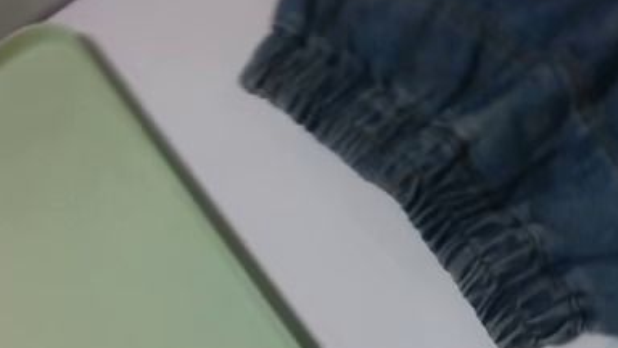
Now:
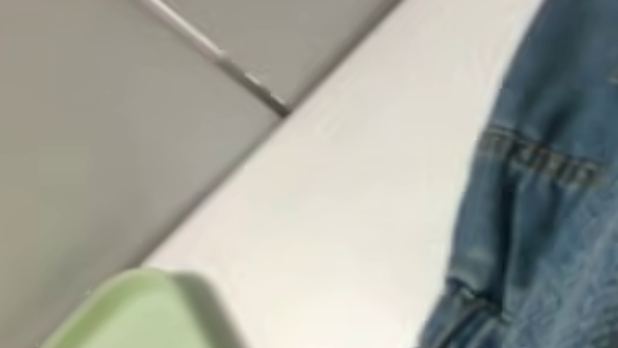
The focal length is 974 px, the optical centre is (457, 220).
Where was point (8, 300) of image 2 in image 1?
out of view
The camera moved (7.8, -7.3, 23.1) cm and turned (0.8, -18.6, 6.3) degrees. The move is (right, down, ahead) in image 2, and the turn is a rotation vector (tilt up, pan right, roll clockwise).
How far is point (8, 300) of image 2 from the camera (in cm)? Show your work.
Same point in image 1: out of view, so can't triangulate
Estimated depth ≈ 46.9 cm
